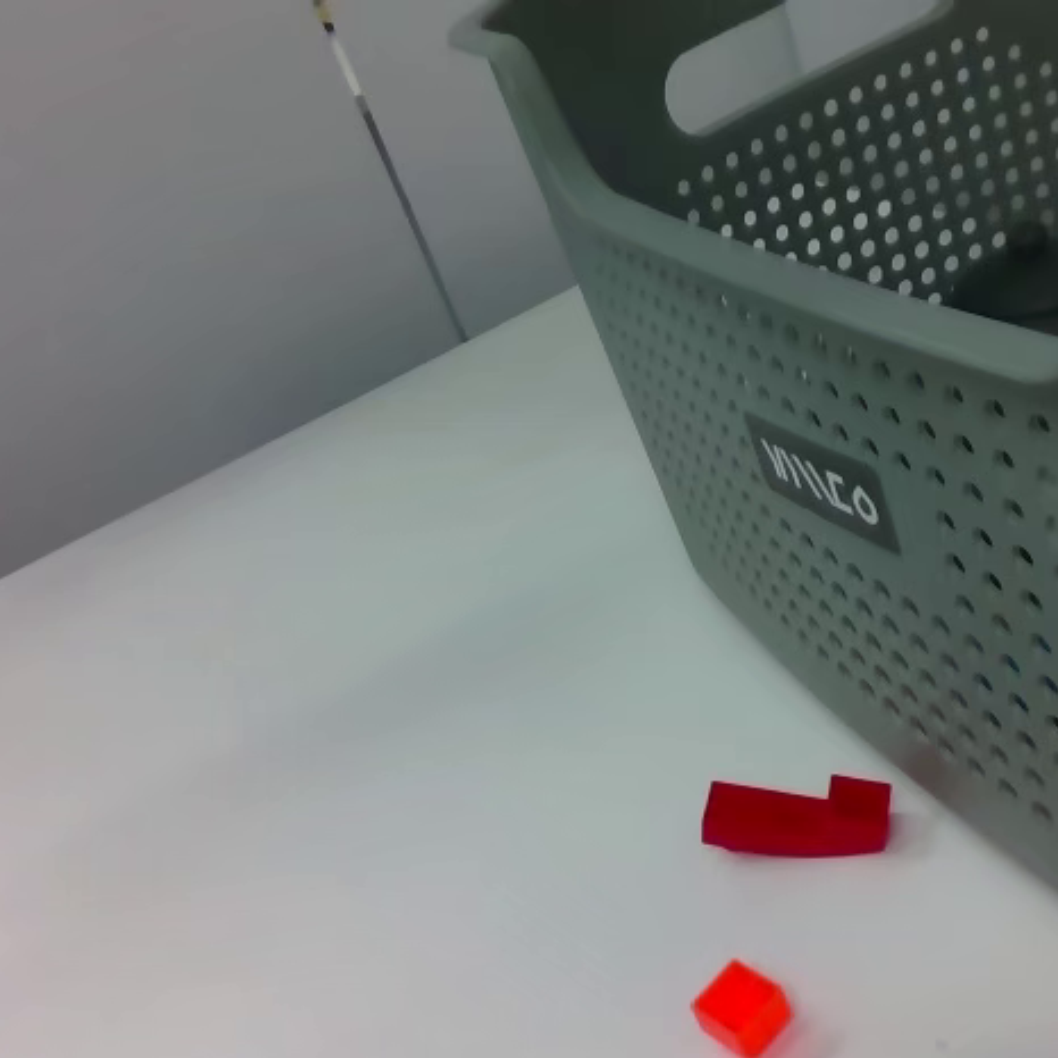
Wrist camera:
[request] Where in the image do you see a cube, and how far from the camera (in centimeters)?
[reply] (743, 1009), 31 cm
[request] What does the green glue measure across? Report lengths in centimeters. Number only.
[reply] No green glue in this image.
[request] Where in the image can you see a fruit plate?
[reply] Not in frame.
